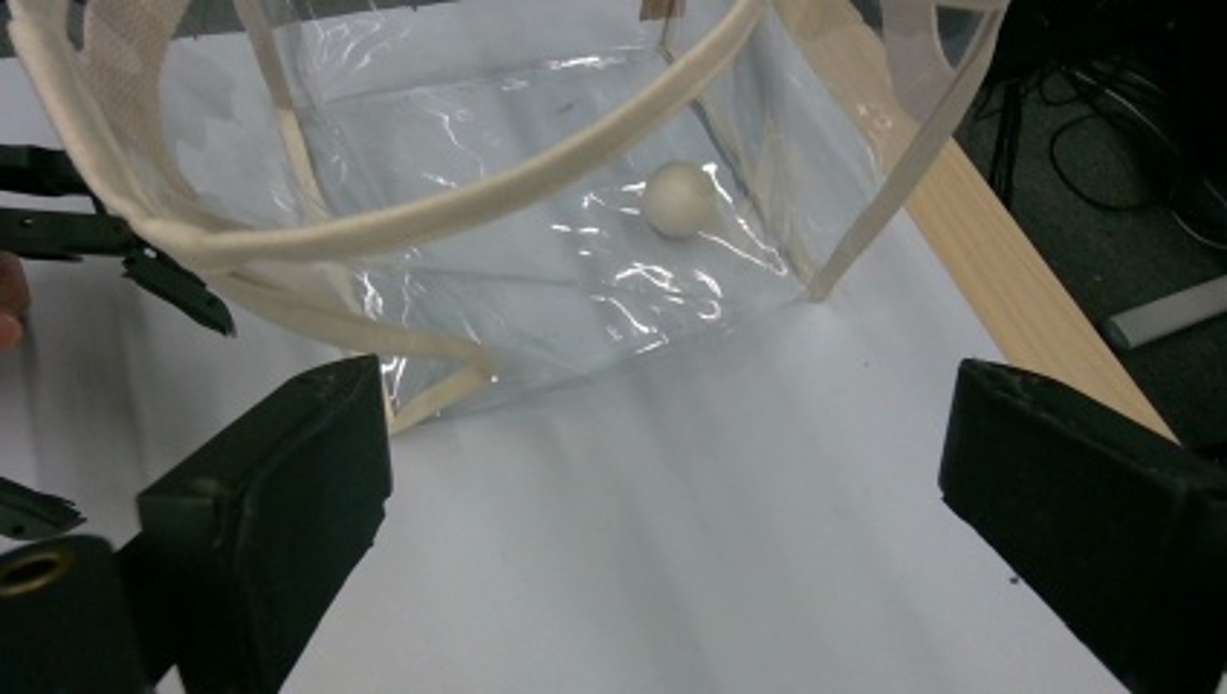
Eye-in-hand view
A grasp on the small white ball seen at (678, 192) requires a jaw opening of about 4.4 centimeters.
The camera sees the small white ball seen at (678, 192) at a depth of 37.1 centimeters.
